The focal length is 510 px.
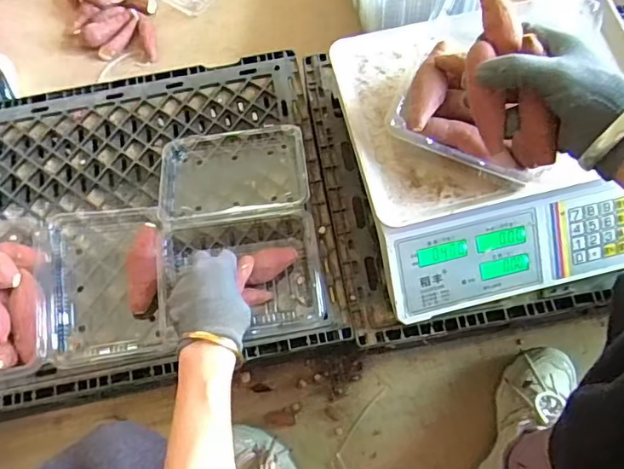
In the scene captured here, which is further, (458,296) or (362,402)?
(362,402)

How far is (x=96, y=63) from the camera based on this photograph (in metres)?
0.991

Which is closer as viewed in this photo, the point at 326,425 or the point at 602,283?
the point at 602,283

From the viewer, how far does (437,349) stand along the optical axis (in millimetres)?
796

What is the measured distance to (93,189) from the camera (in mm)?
664

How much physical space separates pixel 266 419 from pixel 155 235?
0.354 m

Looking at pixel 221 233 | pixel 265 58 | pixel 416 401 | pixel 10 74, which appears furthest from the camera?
pixel 10 74

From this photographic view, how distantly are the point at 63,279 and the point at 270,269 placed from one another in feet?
0.770

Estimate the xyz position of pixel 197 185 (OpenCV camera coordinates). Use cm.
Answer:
(-14.4, -6.2, 65.3)

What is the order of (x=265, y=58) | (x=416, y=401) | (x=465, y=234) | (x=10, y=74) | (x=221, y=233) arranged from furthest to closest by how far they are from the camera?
(x=10, y=74)
(x=416, y=401)
(x=265, y=58)
(x=221, y=233)
(x=465, y=234)

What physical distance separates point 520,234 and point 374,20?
17.89 inches

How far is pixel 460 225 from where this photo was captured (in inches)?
21.68

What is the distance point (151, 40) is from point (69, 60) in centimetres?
16.0

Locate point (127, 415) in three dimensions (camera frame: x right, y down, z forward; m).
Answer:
(-0.275, 0.269, 0.779)

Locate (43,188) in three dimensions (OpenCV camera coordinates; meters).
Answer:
(-0.341, -0.059, 0.665)

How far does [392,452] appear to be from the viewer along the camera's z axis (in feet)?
2.495

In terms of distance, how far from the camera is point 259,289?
0.580 m

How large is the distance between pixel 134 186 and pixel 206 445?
376 millimetres

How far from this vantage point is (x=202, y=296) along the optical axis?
19.17 inches

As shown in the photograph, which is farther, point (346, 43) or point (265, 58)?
point (265, 58)

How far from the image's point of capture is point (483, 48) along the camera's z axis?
37.4 cm

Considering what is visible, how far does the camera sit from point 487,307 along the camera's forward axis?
59.4 centimetres

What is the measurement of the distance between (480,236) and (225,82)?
15.33 inches
